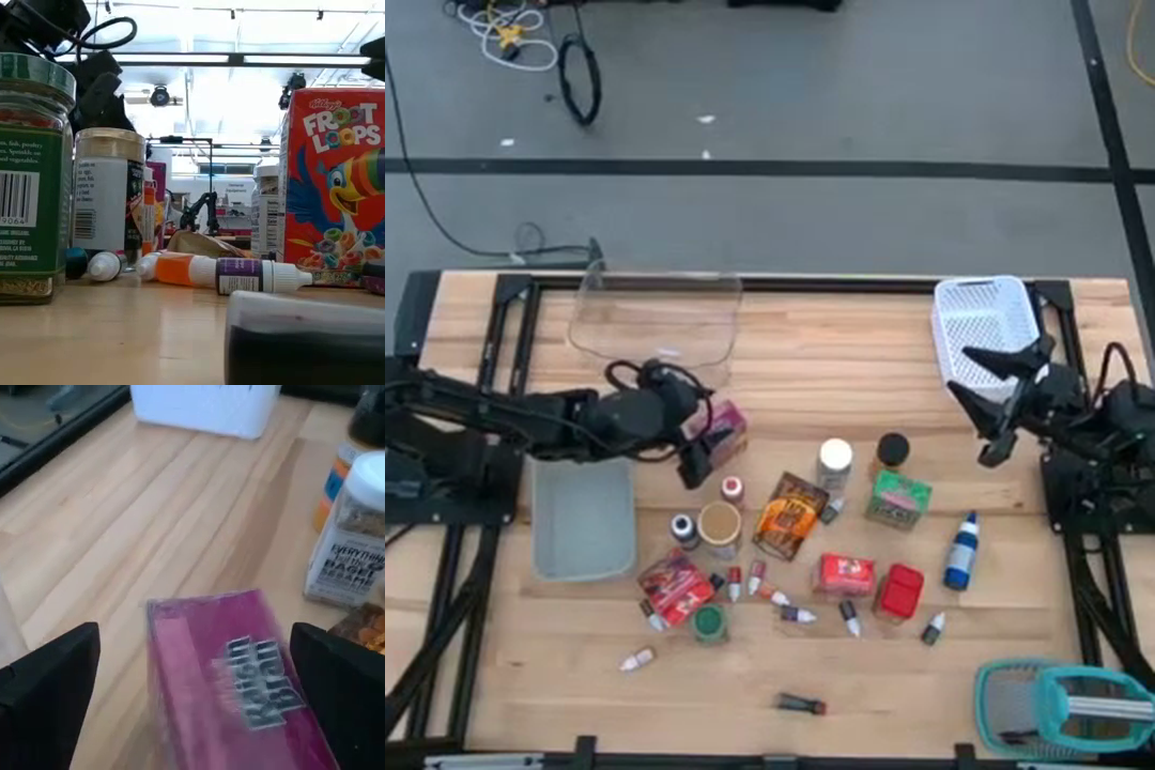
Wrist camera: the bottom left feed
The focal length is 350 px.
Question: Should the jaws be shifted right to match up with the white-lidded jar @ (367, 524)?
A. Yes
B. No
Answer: A

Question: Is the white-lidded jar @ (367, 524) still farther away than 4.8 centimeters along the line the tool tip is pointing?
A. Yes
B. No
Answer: A

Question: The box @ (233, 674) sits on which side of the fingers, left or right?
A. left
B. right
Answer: B

